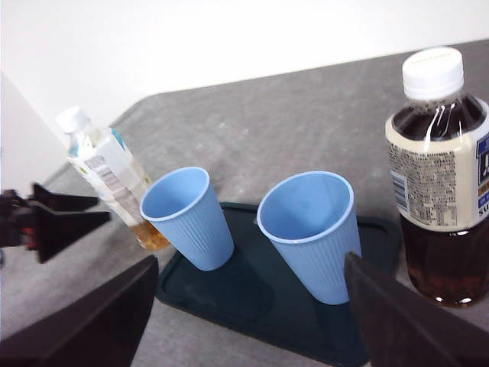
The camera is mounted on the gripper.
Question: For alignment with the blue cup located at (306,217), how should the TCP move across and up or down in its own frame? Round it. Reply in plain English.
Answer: Go 5 cm right and 8 cm down.

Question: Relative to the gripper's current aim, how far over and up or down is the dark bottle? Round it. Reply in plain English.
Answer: Jog 10 cm right and 3 cm up.

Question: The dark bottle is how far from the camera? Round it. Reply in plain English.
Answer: Depth: 20 cm.

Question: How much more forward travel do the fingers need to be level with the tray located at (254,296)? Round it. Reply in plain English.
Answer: 19 cm along the approach axis.

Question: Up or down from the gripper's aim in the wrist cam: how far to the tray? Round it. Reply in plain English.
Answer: Approximately 17 cm down.

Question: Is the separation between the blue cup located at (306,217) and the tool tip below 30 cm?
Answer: Yes

